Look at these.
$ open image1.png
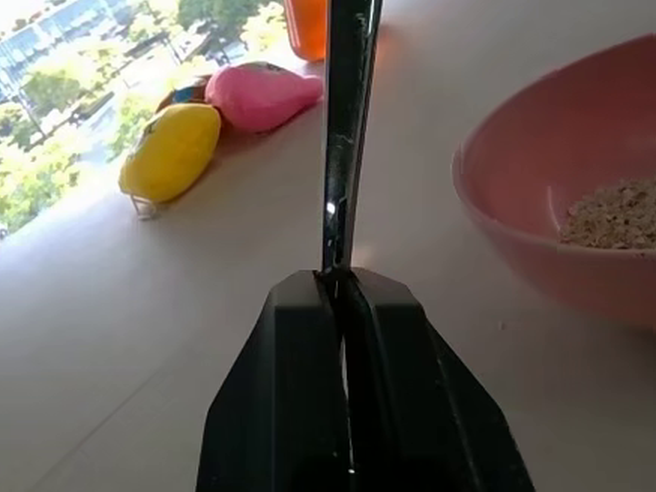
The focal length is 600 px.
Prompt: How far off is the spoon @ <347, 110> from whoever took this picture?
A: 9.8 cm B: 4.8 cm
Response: A

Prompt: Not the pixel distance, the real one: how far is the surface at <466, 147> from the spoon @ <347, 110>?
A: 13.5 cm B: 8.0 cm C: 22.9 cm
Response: A

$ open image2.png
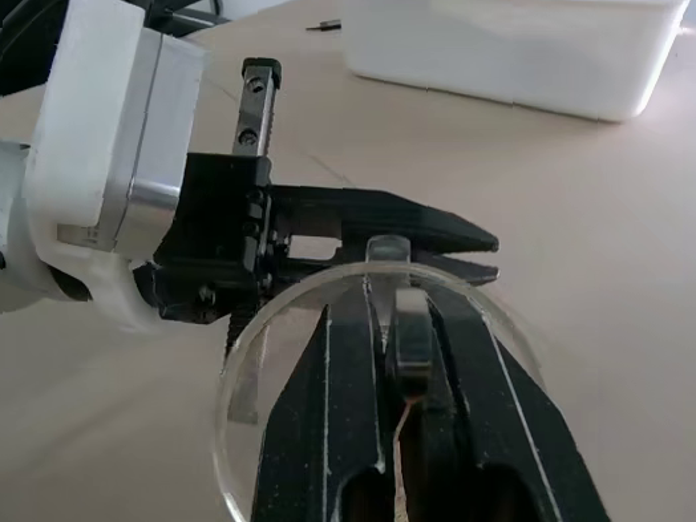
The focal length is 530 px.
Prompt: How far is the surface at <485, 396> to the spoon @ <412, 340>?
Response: 1.1 cm

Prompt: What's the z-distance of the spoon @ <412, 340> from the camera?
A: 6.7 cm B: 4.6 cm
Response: A

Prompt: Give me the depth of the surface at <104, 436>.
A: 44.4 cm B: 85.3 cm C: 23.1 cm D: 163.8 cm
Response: C

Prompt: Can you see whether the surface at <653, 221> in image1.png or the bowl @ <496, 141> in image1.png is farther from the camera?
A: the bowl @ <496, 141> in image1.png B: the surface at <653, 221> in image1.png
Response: A

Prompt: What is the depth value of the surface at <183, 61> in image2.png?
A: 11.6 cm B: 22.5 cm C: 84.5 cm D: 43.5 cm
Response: A

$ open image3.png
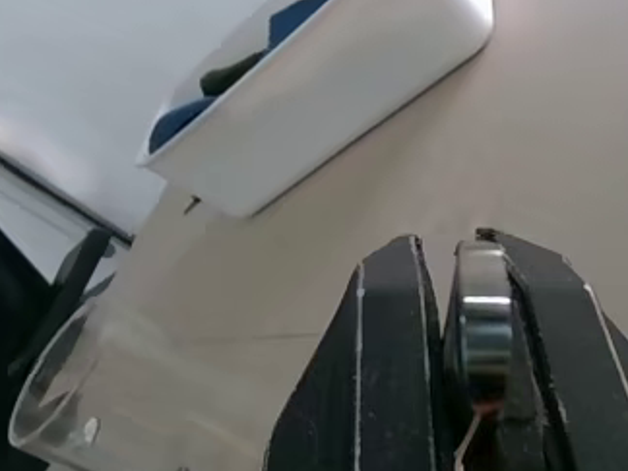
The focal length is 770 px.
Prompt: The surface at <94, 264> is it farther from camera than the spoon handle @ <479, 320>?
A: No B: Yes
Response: B

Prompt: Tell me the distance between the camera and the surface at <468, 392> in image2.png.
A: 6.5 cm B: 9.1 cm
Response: A

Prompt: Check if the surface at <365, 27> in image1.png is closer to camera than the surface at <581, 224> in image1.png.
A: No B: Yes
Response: B

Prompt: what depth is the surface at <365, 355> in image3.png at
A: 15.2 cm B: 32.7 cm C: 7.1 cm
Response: C

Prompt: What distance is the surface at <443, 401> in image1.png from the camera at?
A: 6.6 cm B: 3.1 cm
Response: A

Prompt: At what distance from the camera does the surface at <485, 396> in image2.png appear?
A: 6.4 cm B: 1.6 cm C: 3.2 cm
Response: A

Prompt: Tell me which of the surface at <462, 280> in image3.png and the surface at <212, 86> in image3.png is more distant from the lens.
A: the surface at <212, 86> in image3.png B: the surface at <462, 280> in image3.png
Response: A

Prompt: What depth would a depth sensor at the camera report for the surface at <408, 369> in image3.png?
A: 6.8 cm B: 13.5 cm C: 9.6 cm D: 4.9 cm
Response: A

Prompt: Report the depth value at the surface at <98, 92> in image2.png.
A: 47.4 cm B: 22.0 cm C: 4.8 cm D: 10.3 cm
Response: D

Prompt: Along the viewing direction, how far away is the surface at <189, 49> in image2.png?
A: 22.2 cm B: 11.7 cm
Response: B

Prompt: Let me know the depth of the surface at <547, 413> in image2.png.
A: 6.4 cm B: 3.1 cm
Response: A

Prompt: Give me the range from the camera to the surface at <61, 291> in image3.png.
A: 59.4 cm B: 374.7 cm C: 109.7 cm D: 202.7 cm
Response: C

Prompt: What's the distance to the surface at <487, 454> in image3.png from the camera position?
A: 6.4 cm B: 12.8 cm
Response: A

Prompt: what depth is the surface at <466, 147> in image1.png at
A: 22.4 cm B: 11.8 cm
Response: A

